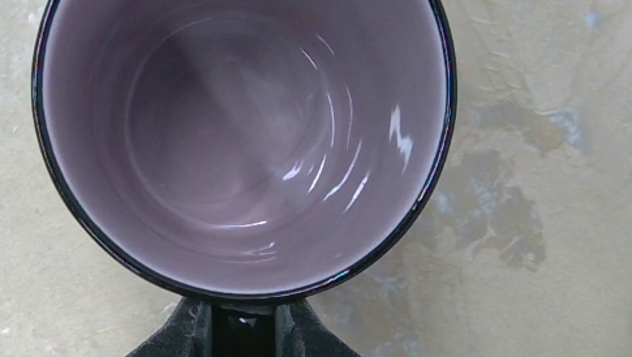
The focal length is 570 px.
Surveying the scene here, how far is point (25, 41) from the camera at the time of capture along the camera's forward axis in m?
0.226

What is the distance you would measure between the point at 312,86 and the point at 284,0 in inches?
0.94

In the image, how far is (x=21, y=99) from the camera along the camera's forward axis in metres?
0.225

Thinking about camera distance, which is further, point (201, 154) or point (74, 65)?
point (201, 154)

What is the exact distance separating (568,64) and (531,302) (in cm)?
10.7

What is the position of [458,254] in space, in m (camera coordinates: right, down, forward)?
(0.062, 0.034, 0.256)

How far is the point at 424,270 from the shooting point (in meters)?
0.253

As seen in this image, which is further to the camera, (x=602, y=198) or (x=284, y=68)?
(x=602, y=198)

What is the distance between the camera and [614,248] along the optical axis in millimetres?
269

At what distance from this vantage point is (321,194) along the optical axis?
0.151 meters

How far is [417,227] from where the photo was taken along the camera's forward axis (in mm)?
253

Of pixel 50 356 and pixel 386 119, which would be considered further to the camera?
pixel 50 356

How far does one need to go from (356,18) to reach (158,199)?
2.59 inches

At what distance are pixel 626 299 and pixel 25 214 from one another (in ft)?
0.883

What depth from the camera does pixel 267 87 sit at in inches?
6.25

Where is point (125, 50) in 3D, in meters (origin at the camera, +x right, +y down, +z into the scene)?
(-0.045, -0.030, 0.133)

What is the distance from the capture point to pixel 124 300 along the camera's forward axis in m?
0.230

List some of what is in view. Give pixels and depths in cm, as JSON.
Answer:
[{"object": "purple-grey mug", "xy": [243, 107], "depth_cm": 15.8}]
